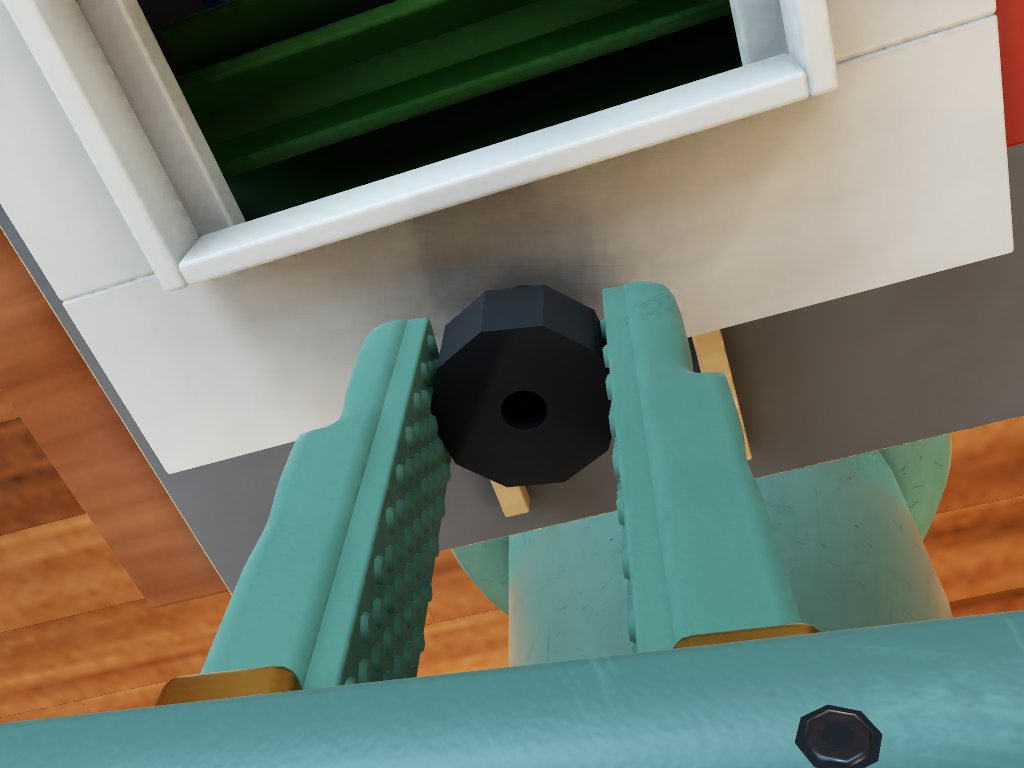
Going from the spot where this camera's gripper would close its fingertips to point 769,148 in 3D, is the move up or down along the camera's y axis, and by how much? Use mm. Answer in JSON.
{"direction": "up", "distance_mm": 32}

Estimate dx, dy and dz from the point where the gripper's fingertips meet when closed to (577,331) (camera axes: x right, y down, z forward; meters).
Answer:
(0.007, -0.003, -0.016)

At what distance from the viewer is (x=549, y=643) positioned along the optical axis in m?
0.698

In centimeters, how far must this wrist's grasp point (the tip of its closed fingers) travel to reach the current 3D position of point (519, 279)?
1.6

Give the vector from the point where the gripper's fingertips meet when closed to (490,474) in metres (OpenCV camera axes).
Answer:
(-0.005, 0.018, -0.007)

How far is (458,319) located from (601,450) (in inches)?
1.13

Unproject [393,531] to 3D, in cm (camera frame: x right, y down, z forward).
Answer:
(-1.3, 1.7, 11.0)

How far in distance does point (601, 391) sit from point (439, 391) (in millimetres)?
23

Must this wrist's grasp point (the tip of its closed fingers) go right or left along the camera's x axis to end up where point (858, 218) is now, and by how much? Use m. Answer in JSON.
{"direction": "right", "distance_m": 0.053}

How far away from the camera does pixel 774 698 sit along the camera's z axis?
6.0 centimetres

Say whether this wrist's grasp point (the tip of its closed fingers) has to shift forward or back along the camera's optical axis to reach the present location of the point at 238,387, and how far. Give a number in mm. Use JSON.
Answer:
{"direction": "forward", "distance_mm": 22}

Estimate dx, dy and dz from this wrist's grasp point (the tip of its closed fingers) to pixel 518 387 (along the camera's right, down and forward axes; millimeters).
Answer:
(-1, 5, -15)

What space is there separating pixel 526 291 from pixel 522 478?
0.028 metres

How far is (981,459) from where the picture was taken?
1153 mm

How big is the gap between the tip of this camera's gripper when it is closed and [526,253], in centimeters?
1.8

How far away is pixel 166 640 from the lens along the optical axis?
1357 mm

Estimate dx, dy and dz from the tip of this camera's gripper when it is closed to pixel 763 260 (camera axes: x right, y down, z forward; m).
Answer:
(0.039, -0.016, 0.006)

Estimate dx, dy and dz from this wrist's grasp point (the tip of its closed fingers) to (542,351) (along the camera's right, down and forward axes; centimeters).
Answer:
(0.2, 0.0, -1.8)

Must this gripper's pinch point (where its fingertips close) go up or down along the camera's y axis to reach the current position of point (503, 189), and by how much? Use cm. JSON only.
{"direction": "up", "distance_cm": 2.4}

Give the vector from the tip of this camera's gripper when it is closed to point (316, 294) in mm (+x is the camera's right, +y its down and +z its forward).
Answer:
(-35, -11, 12)
